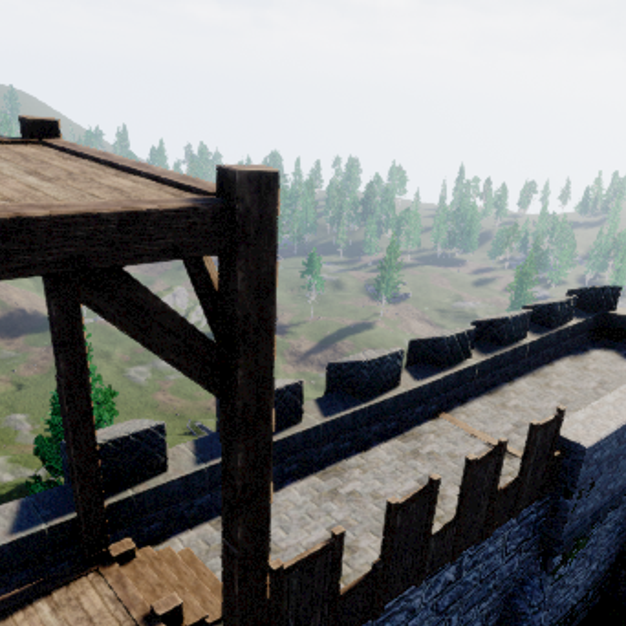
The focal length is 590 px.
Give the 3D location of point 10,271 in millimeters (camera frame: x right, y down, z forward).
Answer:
(-1495, -180, 3110)

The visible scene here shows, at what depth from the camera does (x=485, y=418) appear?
579 inches

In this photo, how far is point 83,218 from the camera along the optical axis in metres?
3.27

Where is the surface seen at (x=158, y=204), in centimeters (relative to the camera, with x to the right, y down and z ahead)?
(-87, -60, 357)

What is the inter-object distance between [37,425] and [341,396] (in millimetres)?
60286

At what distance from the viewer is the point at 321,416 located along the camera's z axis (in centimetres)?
1233

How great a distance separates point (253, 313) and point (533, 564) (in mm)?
12325

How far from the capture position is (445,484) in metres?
11.9

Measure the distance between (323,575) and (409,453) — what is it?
19.2ft

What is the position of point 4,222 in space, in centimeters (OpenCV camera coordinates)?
(-147, -41, 304)

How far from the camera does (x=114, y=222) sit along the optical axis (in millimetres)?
3375

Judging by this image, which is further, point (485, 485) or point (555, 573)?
point (555, 573)

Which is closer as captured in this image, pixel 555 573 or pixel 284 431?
pixel 284 431

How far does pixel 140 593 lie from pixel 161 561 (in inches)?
39.2

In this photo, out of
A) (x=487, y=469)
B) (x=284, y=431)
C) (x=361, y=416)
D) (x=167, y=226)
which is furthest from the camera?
(x=361, y=416)

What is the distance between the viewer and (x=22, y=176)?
4506 mm

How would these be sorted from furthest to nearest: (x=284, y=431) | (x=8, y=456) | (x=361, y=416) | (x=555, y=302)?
(x=8, y=456), (x=555, y=302), (x=361, y=416), (x=284, y=431)

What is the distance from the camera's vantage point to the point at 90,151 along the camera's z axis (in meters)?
5.94

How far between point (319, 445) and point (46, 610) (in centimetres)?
592

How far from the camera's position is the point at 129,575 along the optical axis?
845 cm

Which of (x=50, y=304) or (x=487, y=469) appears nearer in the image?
(x=50, y=304)

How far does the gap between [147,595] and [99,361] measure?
78.3 metres

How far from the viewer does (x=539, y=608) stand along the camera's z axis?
41.7ft
